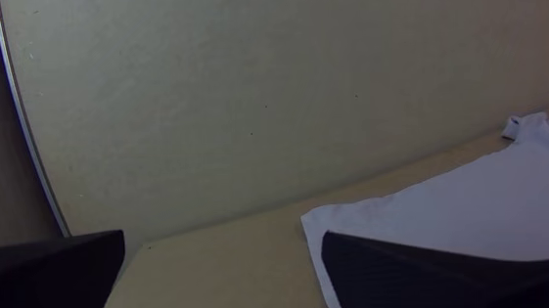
the surface at x=480, y=163 depth (from camera): 17.0 inches
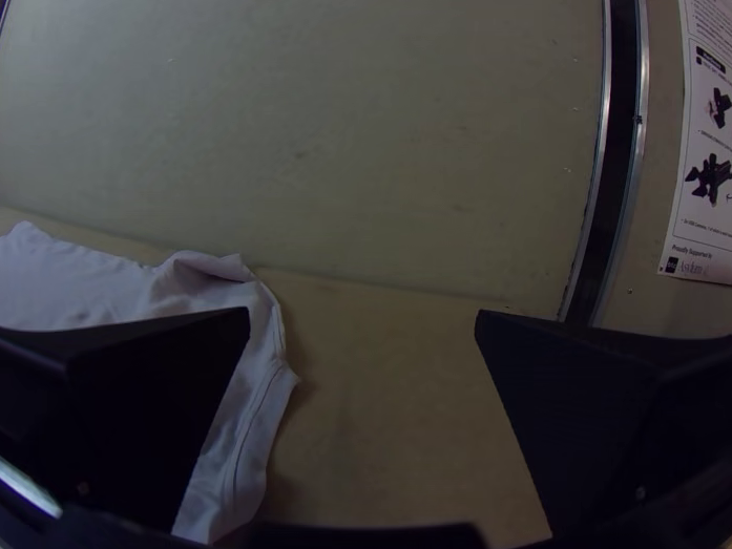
the surface at x=460, y=45 depth (from camera): 18.2 inches
